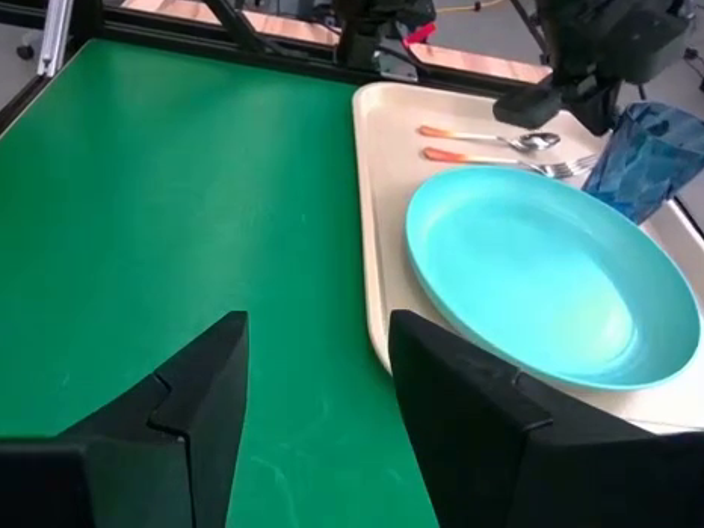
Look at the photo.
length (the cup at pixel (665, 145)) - 11.3 centimeters
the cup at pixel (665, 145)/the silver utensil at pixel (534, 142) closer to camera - The cup
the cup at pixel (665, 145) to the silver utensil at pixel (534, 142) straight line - 16.8 centimeters
